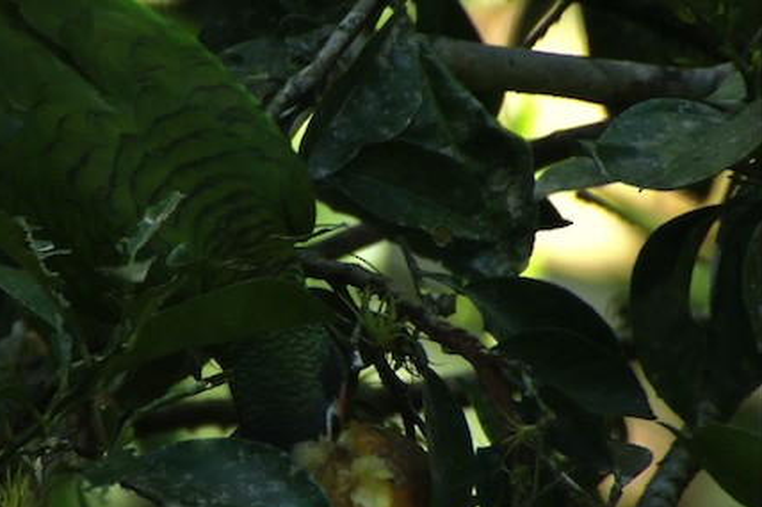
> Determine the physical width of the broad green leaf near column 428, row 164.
0.055 m
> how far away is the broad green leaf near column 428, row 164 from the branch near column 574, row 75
0.117 m
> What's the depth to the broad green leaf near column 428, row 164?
0.886 m
